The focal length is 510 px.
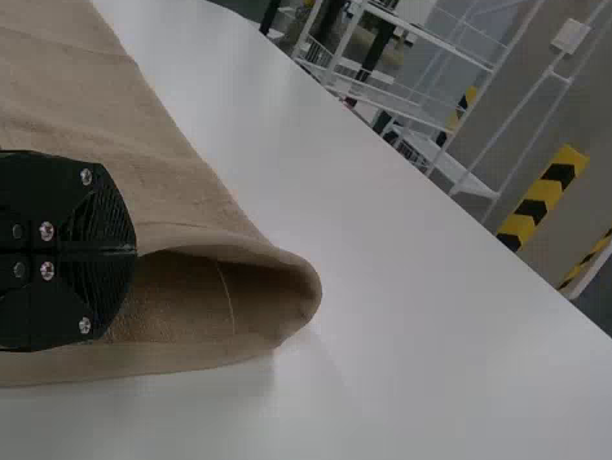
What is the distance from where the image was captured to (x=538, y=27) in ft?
7.460

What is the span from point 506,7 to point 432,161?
28.41 inches

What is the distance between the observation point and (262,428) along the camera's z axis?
23.7 centimetres

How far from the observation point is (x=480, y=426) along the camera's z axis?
1.023ft

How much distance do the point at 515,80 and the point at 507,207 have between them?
586 mm

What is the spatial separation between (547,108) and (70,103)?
86.81 inches

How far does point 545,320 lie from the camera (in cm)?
48.2

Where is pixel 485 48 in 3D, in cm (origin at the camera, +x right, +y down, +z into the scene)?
(84.6, -85.4, 242.0)

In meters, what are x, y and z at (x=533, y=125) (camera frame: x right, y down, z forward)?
(0.997, -0.460, 2.242)

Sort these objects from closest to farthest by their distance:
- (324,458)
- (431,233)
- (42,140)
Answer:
(324,458) < (42,140) < (431,233)

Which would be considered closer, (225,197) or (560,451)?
(560,451)

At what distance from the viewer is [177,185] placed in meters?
0.367

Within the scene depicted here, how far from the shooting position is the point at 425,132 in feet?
8.402

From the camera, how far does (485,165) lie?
2.424 m

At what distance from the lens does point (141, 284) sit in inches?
10.32

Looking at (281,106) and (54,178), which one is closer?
(54,178)

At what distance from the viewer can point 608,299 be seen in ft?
11.224

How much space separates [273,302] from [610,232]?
2.995 metres

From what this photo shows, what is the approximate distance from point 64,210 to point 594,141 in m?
2.339

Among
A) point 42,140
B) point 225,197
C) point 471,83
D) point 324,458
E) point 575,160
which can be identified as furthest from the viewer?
point 471,83

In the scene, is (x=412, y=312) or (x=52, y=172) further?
(x=412, y=312)

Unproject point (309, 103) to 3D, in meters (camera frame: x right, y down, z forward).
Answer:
(0.006, -0.189, 0.767)

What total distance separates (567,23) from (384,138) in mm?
920
